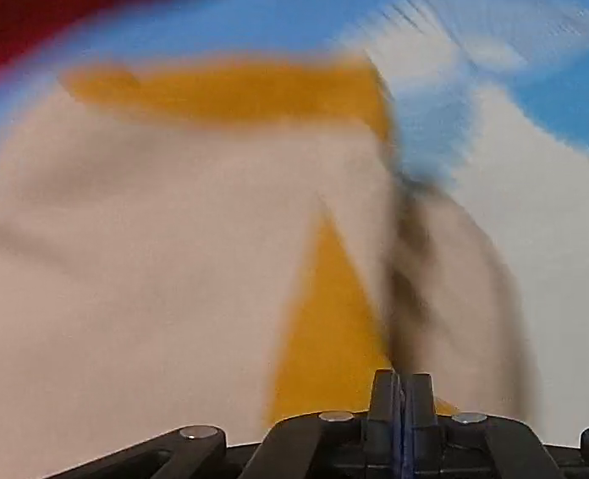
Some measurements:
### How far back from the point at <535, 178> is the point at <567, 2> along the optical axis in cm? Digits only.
14.4

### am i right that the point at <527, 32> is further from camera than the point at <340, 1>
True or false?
false

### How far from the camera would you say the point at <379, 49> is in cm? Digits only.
54.6

